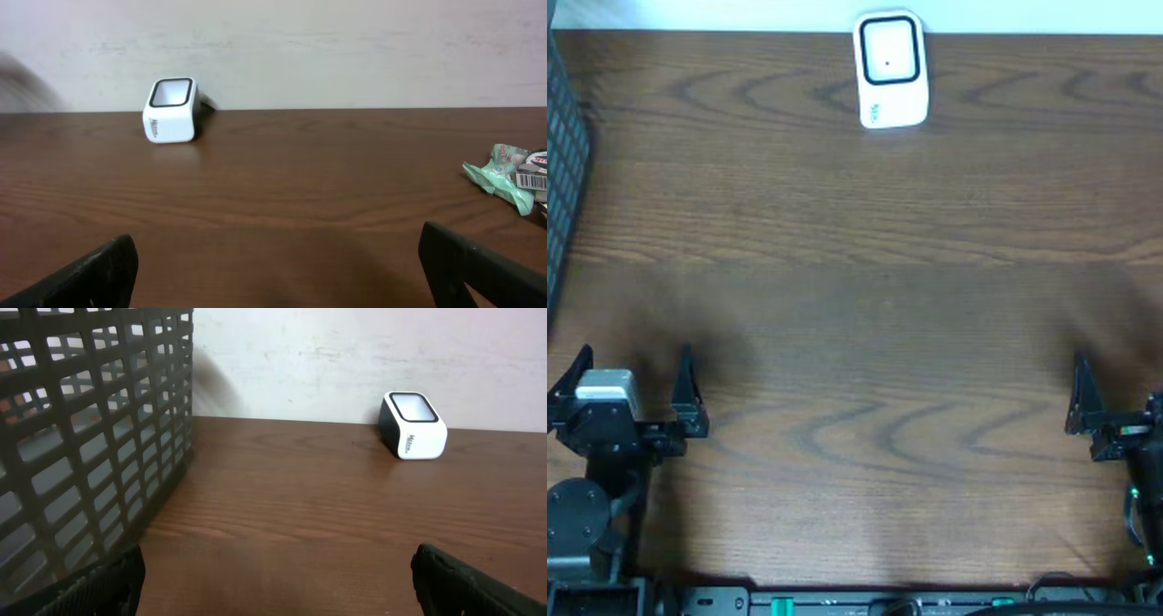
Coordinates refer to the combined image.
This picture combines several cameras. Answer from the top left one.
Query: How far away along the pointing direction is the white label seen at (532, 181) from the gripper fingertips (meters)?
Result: 0.201 m.
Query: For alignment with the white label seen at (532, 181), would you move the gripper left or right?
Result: Going by the photo, right.
